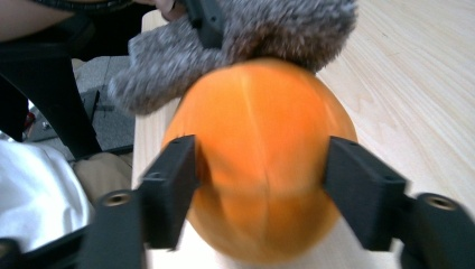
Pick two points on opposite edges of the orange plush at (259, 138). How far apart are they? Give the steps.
Real span ≈ 10.0 cm
Edge pixels: (235, 65), (298, 254)
Span in the image = √((298 − 235)² + (254 − 65)²) = 199 px
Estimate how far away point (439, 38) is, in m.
0.32
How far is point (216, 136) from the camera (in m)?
0.10
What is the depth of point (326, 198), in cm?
9.8
